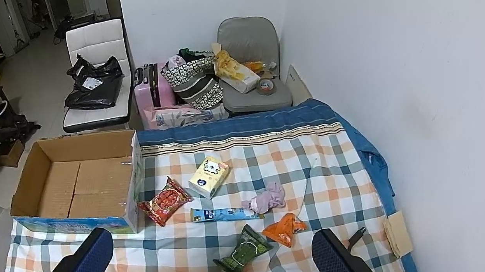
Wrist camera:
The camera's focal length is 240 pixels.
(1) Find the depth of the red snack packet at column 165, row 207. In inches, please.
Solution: 22.7 in.
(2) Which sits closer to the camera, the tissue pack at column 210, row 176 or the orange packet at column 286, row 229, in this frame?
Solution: The orange packet.
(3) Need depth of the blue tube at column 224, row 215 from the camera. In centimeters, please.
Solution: 56.7 cm.
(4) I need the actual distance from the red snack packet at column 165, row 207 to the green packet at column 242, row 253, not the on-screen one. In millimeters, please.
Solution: 219 mm.
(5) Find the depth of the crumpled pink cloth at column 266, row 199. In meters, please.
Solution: 0.567 m.
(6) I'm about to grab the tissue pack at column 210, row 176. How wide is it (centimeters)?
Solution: 7.4 cm.
